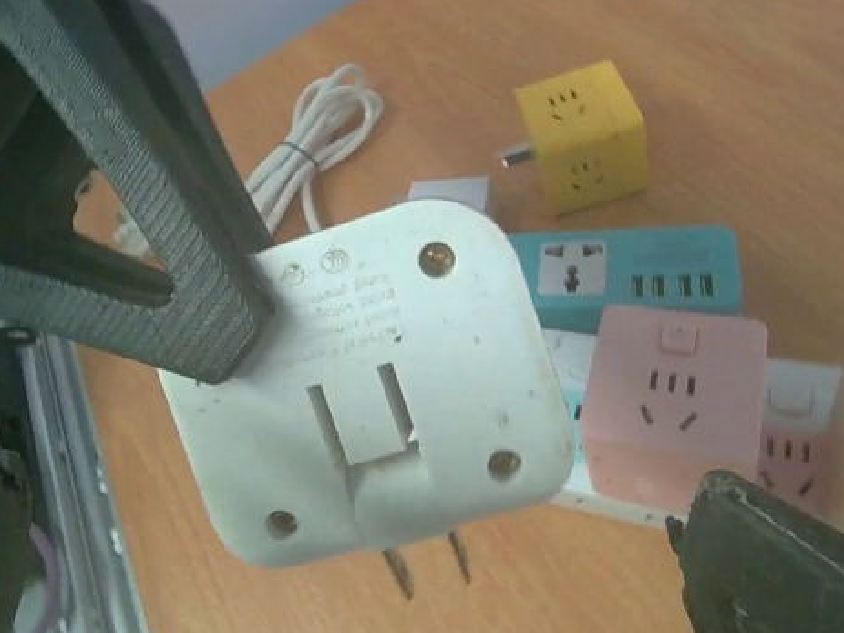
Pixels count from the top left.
Hey, quick one: is the adapter or the teal strip closer to the gripper's fingertips? the adapter
Are the fingertips left or right of the yellow cube at 578,137 from this viewpoint? left
The direction from the adapter to the yellow cube at 578,137 in the image: down or up? up
Answer farther or closer: relative to the camera, which way must the adapter move to reach the yellow cube at 578,137? farther
